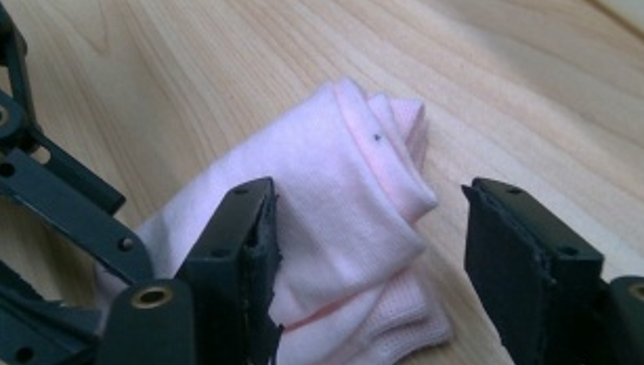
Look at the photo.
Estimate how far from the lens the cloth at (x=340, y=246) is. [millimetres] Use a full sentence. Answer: The cloth at (x=340, y=246) lies at roughly 102 millimetres from the camera.
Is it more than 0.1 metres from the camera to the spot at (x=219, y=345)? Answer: Nope.
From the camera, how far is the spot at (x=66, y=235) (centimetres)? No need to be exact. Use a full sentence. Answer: In camera coordinates, the spot at (x=66, y=235) has a depth of 10 centimetres.
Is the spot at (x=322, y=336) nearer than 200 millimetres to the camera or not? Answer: Yep.
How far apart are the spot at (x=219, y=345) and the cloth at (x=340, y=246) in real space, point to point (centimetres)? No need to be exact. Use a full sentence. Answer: In the real scene, the spot at (x=219, y=345) and the cloth at (x=340, y=246) are separated by 4 centimetres, point to point.
